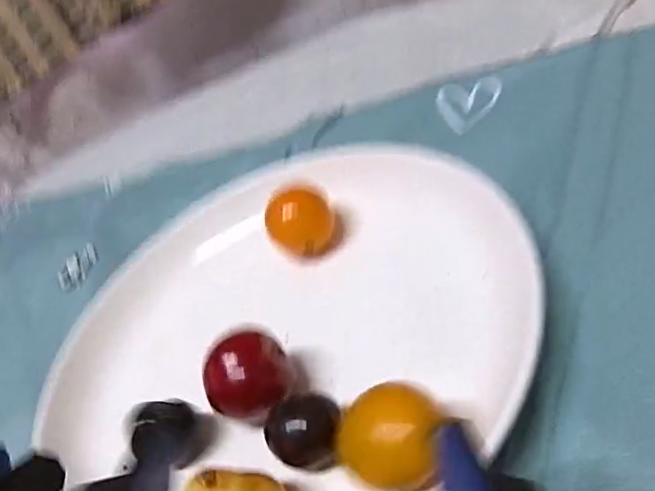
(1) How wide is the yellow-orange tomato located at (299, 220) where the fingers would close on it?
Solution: 4.1 centimeters.
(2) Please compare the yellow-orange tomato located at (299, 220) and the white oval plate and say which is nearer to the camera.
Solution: The white oval plate.
